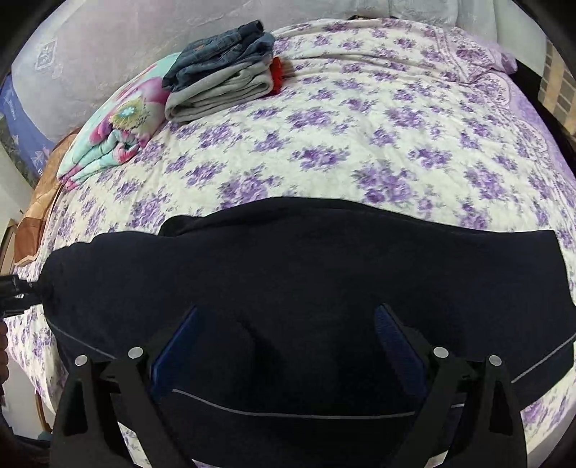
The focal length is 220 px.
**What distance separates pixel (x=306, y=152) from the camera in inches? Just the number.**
10.0

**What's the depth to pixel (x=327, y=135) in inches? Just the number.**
10.4

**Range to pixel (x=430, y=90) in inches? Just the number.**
12.2

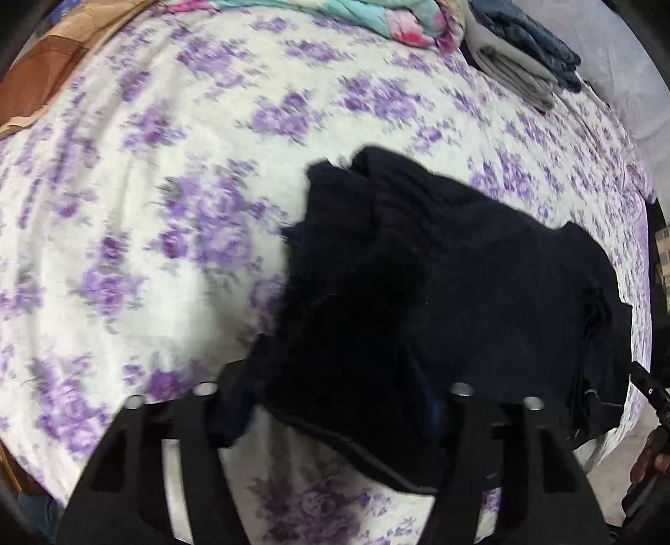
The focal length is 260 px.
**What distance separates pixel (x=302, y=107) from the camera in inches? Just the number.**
5.8

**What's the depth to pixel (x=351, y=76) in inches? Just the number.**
6.5

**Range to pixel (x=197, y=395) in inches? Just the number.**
2.8

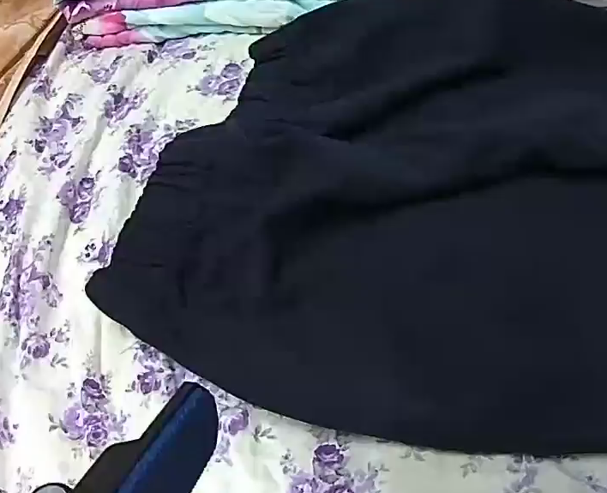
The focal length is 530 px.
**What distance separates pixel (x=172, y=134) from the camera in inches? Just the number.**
15.7

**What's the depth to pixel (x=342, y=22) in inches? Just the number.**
14.7

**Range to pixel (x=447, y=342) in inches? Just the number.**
10.0

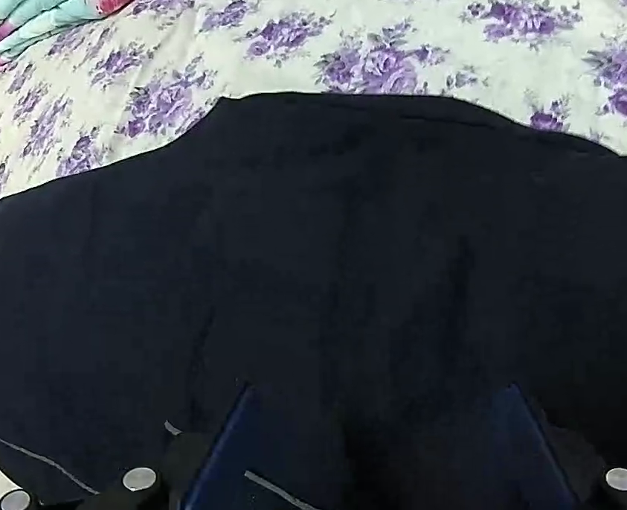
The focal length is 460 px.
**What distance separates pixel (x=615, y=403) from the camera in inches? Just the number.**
5.0

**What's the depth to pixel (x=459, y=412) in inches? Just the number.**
5.8

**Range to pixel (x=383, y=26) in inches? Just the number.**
10.1

